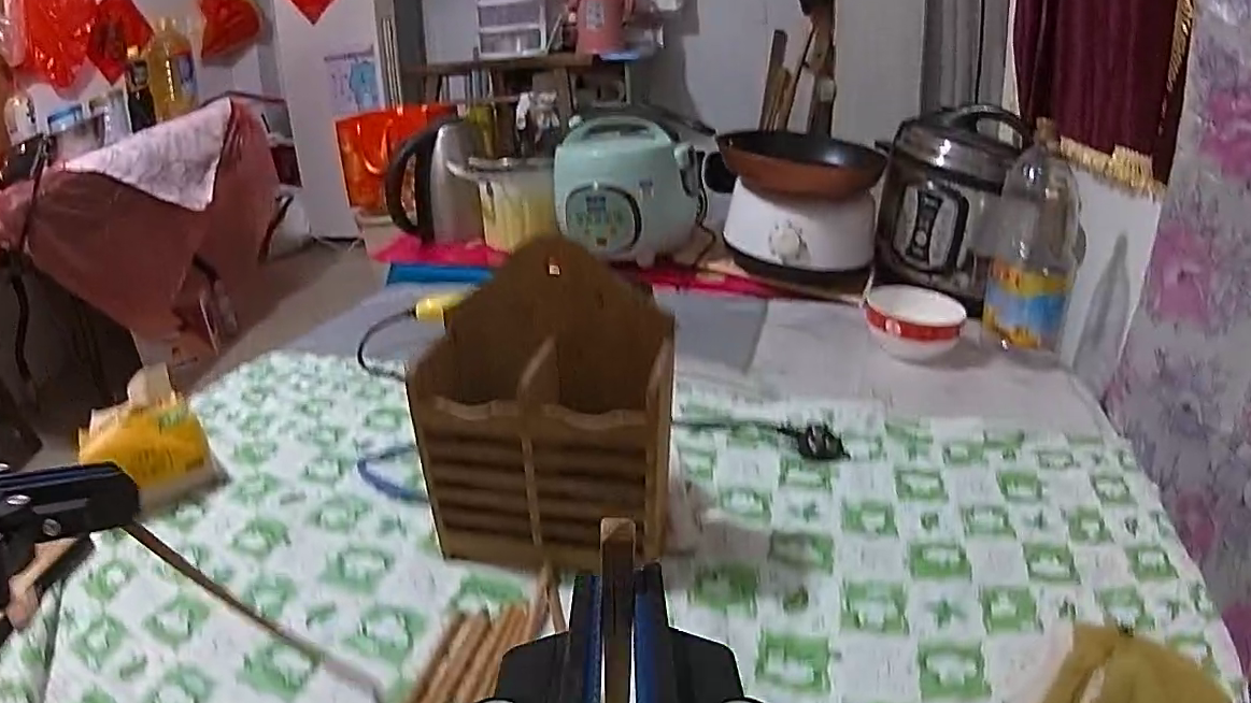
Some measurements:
the wooden utensil holder width (metres):
0.149
straight-line distance the wooden utensil holder at (543,389) to the bottle at (1034,234) (metres):
0.633
